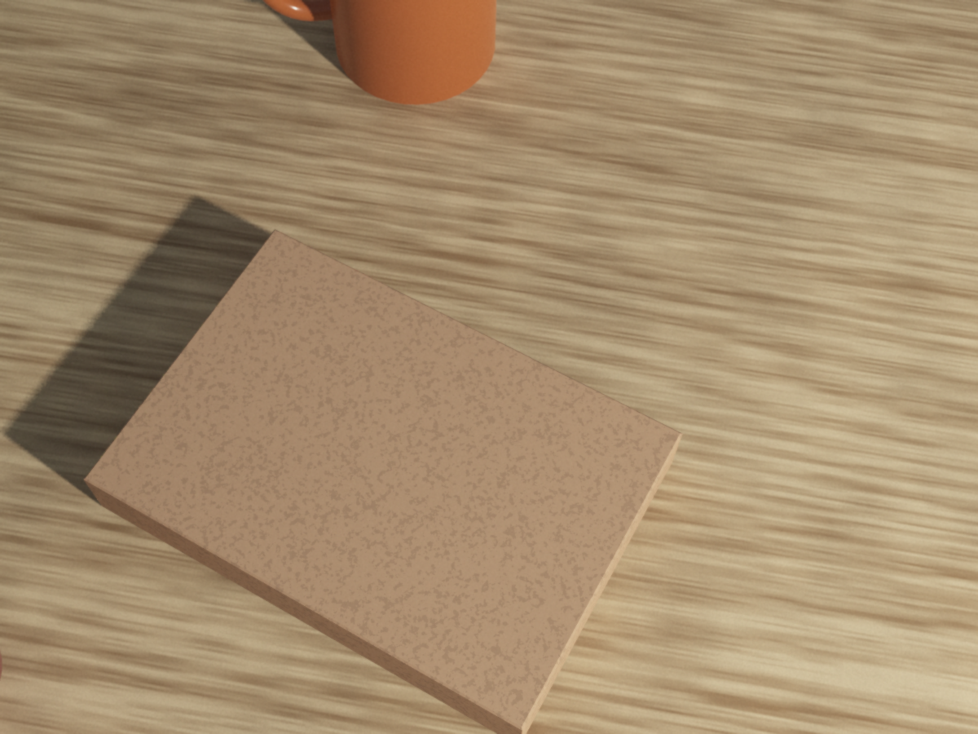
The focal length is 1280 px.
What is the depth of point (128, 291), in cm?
57.0
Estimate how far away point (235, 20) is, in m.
0.643
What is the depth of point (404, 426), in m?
0.509
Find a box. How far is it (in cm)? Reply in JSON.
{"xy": [389, 479], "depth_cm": 49.8}
